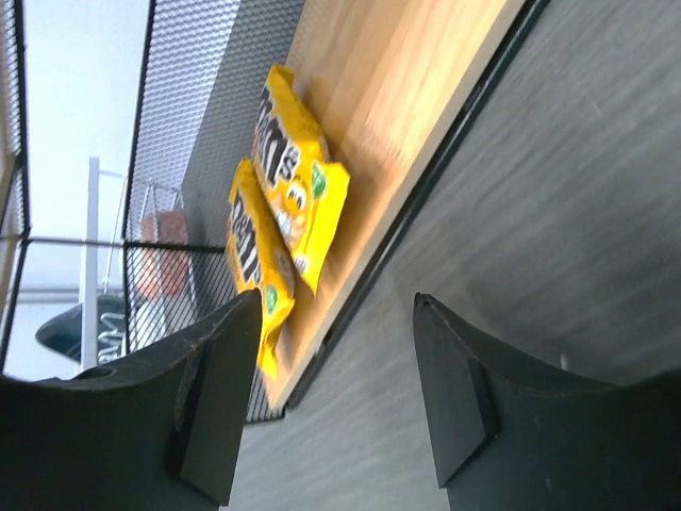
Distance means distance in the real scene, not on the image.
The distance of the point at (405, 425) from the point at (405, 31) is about 17 cm.
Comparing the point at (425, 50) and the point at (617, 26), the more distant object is the point at (425, 50).
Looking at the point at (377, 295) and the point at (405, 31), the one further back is the point at (377, 295).
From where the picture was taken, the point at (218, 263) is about 41 cm away.
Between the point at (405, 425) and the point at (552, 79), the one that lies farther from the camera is the point at (405, 425).
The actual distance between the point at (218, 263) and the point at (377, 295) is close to 25 cm.
